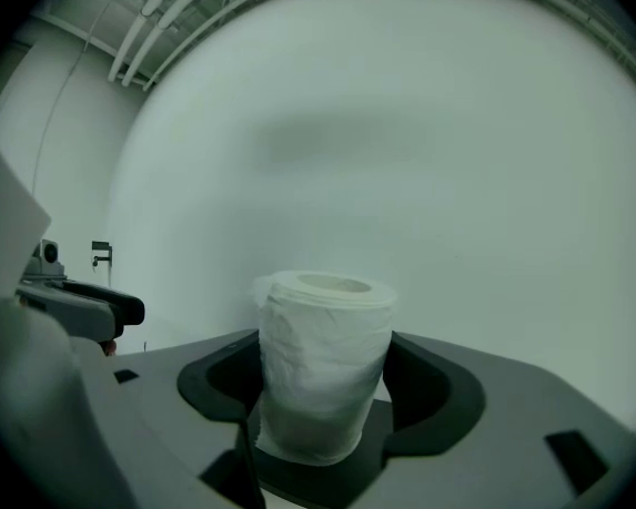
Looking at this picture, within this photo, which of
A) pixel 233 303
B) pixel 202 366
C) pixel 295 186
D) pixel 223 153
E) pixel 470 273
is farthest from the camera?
pixel 223 153

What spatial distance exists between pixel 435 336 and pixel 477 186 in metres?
0.124

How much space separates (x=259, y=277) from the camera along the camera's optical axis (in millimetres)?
158

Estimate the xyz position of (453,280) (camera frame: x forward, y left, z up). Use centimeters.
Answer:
(10.2, -10.0, -2.0)

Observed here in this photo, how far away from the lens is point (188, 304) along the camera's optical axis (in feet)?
0.661

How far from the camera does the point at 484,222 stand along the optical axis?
0.094m

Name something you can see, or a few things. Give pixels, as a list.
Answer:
- roll [324,367]

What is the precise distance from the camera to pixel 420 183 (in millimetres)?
112

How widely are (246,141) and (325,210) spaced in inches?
5.72

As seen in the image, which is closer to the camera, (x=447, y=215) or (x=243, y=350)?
(x=243, y=350)

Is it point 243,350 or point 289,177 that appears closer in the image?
point 243,350

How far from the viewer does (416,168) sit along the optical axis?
0.113 metres

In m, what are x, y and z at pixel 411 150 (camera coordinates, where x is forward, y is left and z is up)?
(0.114, -0.078, 0.088)

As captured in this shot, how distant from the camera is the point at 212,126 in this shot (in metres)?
0.210

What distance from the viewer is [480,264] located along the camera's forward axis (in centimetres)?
9.5

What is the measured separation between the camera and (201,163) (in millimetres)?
208

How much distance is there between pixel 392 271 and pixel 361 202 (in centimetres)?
5.9

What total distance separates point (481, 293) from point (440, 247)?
0.050 meters
